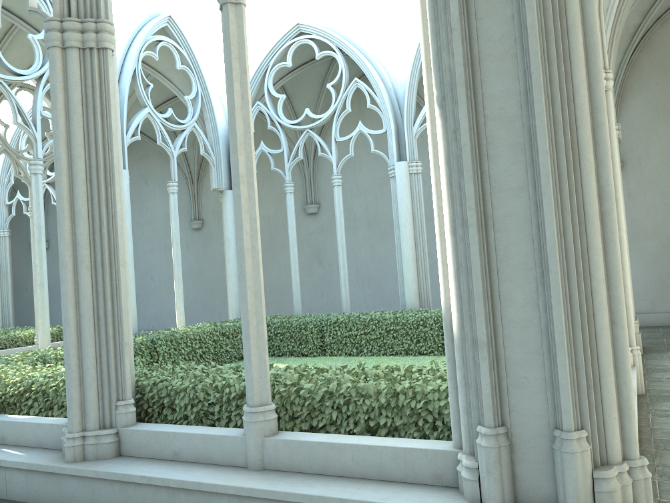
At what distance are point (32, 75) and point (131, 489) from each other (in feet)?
26.4

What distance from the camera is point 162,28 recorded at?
530 inches

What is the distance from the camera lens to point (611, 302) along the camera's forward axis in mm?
3291

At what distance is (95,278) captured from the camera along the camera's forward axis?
16.4 ft

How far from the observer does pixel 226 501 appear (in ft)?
13.3

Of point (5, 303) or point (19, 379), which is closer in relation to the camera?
point (19, 379)

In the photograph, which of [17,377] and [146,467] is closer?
[146,467]

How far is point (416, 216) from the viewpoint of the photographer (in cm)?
1260

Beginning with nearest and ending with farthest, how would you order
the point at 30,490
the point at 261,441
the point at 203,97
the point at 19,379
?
the point at 261,441 → the point at 30,490 → the point at 19,379 → the point at 203,97

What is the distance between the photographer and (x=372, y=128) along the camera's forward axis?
17.7 m

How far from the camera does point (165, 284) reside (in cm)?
2130

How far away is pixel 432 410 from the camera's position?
411 cm

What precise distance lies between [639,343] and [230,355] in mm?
7940

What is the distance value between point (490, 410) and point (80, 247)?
356 cm

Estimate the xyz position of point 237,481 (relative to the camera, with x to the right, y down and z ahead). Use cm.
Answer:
(-66, 157, 404)

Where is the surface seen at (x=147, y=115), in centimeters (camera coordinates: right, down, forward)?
(-391, -283, 1236)

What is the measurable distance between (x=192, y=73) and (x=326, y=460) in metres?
11.6

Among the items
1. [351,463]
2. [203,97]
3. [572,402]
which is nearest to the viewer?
[572,402]

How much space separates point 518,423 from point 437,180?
5.01 feet

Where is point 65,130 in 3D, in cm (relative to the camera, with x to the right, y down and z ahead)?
(-228, -102, 500)

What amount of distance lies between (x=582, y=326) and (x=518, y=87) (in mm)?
1367

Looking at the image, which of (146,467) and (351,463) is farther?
(146,467)

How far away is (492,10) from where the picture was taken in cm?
339
